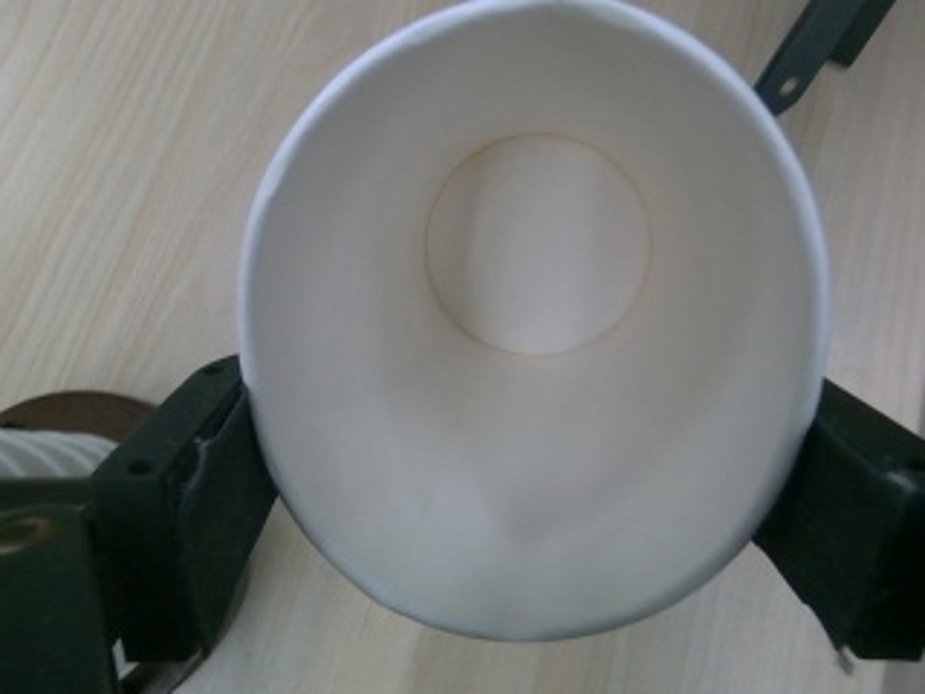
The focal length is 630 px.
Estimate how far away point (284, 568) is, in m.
0.21
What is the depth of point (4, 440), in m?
0.15
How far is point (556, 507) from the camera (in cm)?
9.7
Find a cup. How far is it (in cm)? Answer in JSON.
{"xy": [530, 316], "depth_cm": 14.9}
